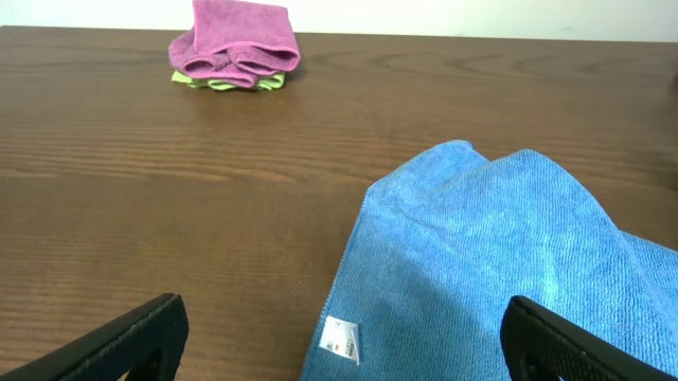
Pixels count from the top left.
Estimate the distance from the camera to the cloth @ (498, 264). No need to be exact. Reply in plain English. Measured from the camera, the cloth @ (498, 264) is 0.25 m away.
Give the 3D distance separating the spot at (291, 330) and the cloth @ (498, 264). No need to be exact. Reply in plain English. The vector from the spot at (291, 330) to the cloth @ (498, 264) has a length of 0.15 m.
what depth is the spot at (164, 31) at
No need to be exact. Reply in plain English. The distance between the lens and the spot at (164, 31) is 0.56 m.
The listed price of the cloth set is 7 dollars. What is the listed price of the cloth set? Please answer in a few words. 7 dollars
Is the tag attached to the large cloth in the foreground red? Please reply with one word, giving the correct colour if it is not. White
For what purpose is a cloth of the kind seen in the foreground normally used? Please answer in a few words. Wiping and cleaning surfaces
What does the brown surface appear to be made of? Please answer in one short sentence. The surface appears to be made of wood or a wood-effect laminate.
how far the spot at (346, 53) from the spot at (303, 68)
No need to be exact. Reply in plain English. The segment joining the spot at (346, 53) and the spot at (303, 68) has a length of 0.08 m.
